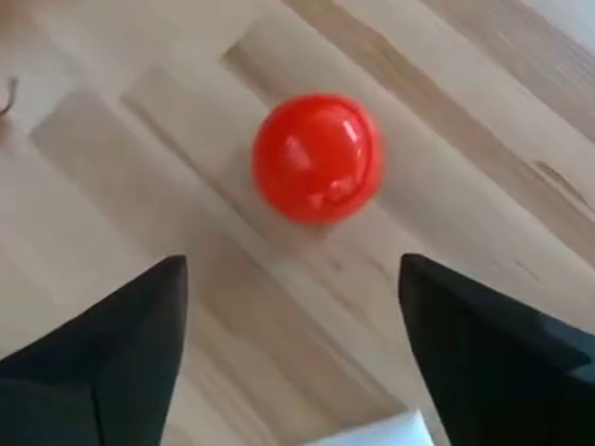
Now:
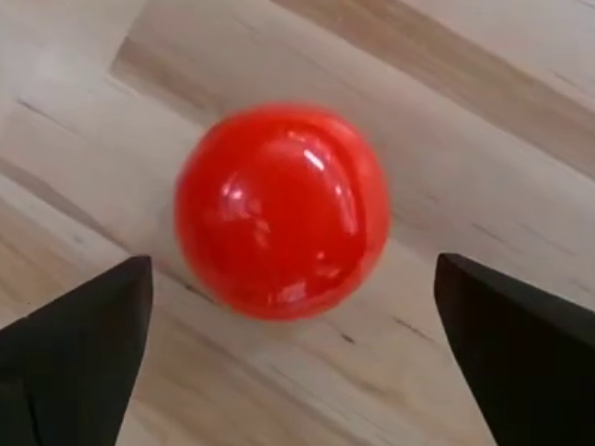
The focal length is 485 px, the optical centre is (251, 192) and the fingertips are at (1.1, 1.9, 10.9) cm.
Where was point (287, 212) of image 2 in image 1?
[326, 153]
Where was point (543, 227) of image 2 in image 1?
[473, 218]
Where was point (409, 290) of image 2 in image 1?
[381, 241]
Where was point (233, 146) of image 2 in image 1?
[299, 111]
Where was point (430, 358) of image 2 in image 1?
[386, 289]
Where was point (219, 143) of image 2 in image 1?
[289, 109]
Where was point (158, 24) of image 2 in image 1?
[257, 39]
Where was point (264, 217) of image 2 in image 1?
[312, 153]
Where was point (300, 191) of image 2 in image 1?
[336, 143]
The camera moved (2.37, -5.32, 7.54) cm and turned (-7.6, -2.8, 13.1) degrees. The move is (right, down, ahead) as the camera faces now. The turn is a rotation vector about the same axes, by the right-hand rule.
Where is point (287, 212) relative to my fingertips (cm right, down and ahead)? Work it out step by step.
In image 1: (326, 153)
Lens distortion: small
Corrected for the turn = (326, 153) rotated by (7.6, 2.8, -13.1) degrees = (334, 68)
Shift in y = 68 − 212 = -144 px
Pixels from centre = 68 − 192 = -124 px
Depth = (focal length × move down − pixels from centre × move ahead) ÷ shift = (485 × (-5.32) − (-124) × 7.54) ÷ (-144) = (-2580.2 − (-934.96)) ÷ (-144) = -1645.24 ÷ (-144) = 11.4 cm
Right of the camera = (x − centre x) × depth ÷ focal length = (287 − 251) × 11.4 ÷ 485 = 0.8 cm
Down from the camera = (y − centre y) × depth ÷ focal length = (212 − 192) × 11.4 ÷ 485 = 0.5 cm
From the fingertips = (right, down, depth) − fingertips = (0.8, 0.5, 11.4) − (1.1, 1.9, 10.9) = (-0.3, -1.4, 0.5) cm
If I closed now, would that point be between the fingertips? maybe
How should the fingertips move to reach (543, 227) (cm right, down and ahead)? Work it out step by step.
In image 1: (473, 218)
Lens distortion: small
Corrected for the turn = (473, 218) rotated by (7.6, 2.8, -13.1) degrees = (497, 98)
Shift in y = 98 − 227 = -129 px
Pixels from centre = 98 − 192 = -94 px
Depth = (focal length × move down − pixels from centre × move ahead) ÷ shift = (485 × (-5.32) − (-94) × 7.54) ÷ (-129) = (-2580.2 − (-708.76)) ÷ (-129) = -1871.44 ÷ (-129) = 14.5 cm
Right of the camera = (x − centre x) × depth ÷ focal length = (543 − 251) × 14.5 ÷ 485 = 8.7 cm
Down from the camera = (y − centre y) × depth ÷ focal length = (227 − 192) × 14.5 ÷ 485 = 1.0 cm
From the fingertips = (right, down, depth) − fingertips = (8.7, 1.0, 14.5) − (1.1, 1.9, 10.9) = (7.6, -0.9, 3.6) cm
If I closed now, would that point be between the fingertips? no
